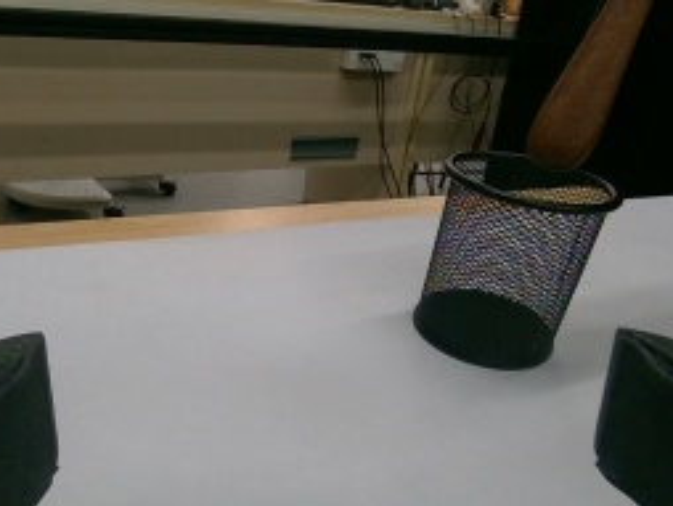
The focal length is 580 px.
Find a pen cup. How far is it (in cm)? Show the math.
Location: (528, 210)
Edge pixels: (435, 242), (576, 280)
Size in the image = sqrt((576 - 435)^2 + (280 - 242)^2) = 146 px
True size: about 7.4 cm
Depth = focal length * true size / size in the image = 580 * 7.4 / 146 = 29.4 cm
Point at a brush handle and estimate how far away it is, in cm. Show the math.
Location: (563, 139)
Edge pixels: (564, 67), (617, 93)
Size in the image = sqrt((617 - 564)^2 + (93 - 67)^2) = 59 px
True size: about 2.7 cm
Depth = focal length * true size / size in the image = 580 * 2.7 / 59 = 26.5 cm
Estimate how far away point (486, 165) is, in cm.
33.6
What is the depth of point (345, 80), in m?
1.541
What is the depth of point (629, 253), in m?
0.482
